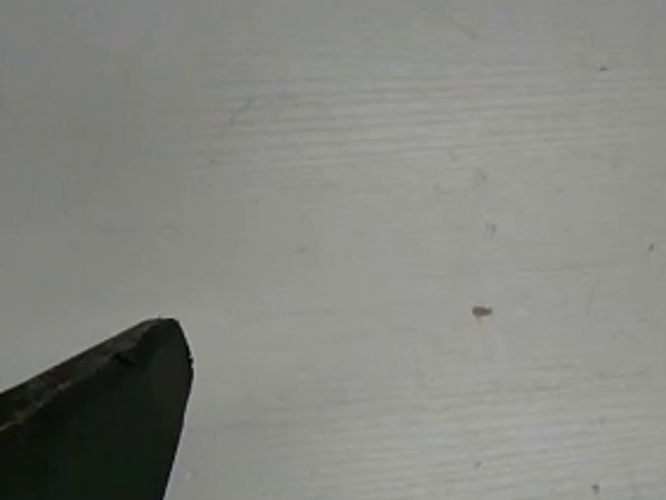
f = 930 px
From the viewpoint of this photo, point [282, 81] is 0.320 metres away.
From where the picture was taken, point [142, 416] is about 0.137 metres away.
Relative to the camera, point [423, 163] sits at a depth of 0.327 metres.
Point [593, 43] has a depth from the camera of 0.336 metres.
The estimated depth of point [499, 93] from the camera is 0.331 metres.
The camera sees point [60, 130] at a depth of 0.310 metres.
